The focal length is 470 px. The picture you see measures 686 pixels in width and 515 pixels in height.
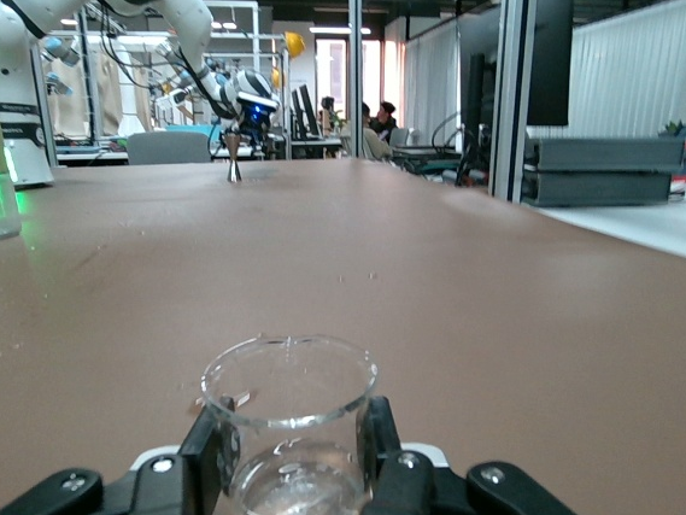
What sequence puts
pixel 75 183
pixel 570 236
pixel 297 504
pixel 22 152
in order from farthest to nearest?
pixel 75 183 → pixel 22 152 → pixel 570 236 → pixel 297 504

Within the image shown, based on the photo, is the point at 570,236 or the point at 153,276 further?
the point at 570,236

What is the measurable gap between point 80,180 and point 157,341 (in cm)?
113.7

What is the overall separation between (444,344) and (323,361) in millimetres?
164

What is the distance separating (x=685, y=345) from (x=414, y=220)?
0.413m

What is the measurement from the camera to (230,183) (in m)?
1.122

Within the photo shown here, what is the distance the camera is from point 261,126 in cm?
120.6

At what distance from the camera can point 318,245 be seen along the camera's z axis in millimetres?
551

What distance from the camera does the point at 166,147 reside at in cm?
253.6

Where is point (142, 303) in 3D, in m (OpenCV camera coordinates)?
(-0.164, 0.037, 0.376)

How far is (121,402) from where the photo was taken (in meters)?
0.242

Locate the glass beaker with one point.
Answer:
[291,428]

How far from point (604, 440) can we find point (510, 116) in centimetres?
62.2

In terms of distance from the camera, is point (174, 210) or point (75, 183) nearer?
point (174, 210)

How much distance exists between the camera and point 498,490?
104 millimetres

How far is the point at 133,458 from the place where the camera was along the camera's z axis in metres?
0.201

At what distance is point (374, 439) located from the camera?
13.1 cm

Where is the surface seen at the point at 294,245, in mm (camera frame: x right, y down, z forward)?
(-57, -14, 551)
